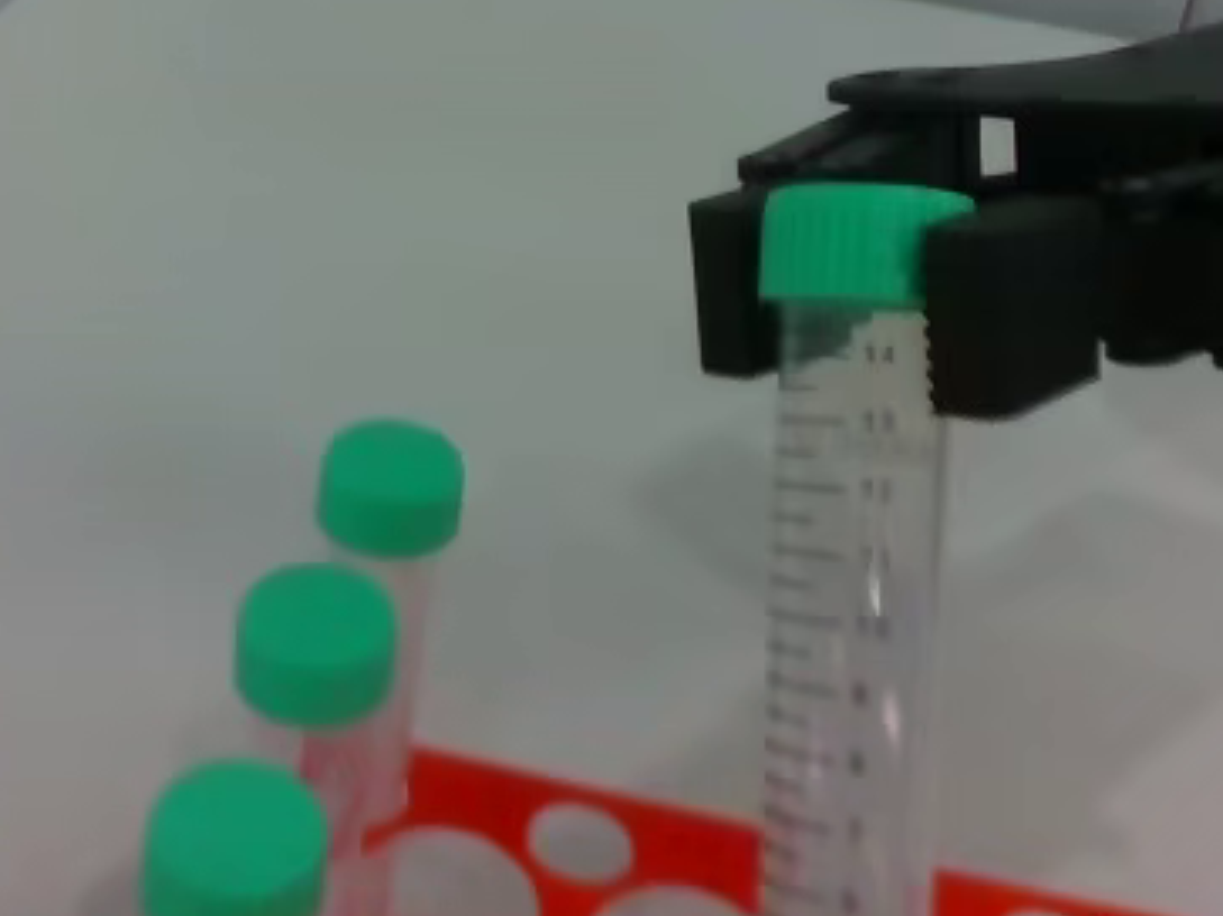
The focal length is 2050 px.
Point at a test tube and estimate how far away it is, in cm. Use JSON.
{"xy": [234, 843], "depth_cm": 22.8}
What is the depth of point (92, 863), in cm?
37.3
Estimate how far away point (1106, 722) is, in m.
0.437
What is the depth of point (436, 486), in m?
0.291
